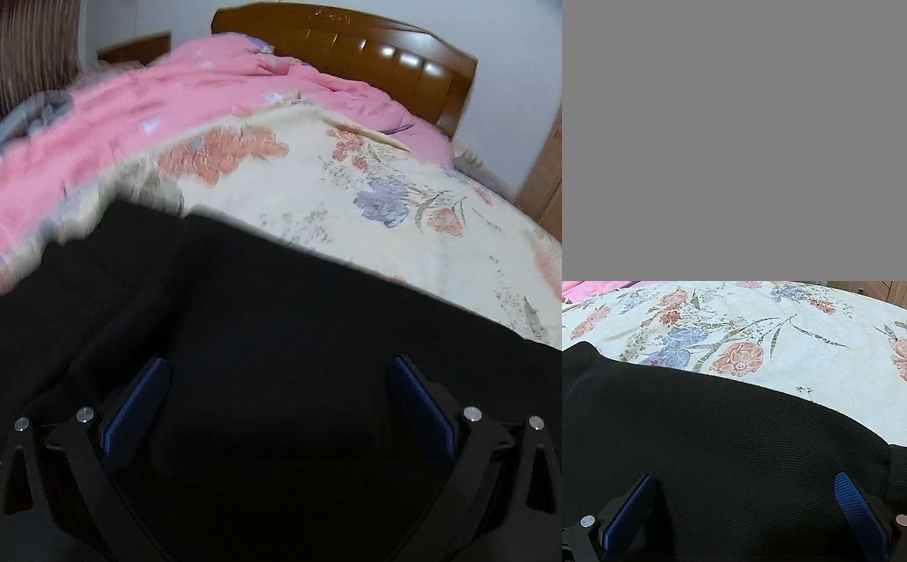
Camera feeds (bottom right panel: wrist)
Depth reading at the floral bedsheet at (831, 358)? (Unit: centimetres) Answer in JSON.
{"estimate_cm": 19.3}
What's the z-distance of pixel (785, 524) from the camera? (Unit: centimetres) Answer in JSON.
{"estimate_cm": 9.4}
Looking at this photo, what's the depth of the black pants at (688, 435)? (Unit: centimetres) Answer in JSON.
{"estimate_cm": 12.5}
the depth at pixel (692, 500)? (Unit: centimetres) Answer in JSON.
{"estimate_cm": 10.6}
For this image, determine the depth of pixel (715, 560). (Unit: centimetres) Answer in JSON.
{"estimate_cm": 8.9}
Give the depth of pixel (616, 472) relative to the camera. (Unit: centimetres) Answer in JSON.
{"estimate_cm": 11.9}
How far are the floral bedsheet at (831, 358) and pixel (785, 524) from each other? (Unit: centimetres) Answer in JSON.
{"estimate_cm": 16.7}
